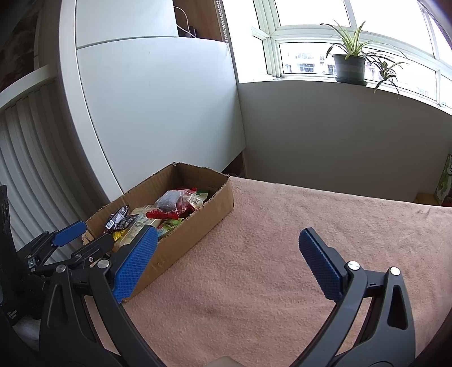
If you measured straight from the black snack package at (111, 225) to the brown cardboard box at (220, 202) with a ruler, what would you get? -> 191 mm
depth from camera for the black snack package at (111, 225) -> 240 mm
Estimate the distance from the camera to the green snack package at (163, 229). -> 207 mm
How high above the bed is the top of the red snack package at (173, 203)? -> 82 mm
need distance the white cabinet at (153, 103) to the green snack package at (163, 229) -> 319 mm
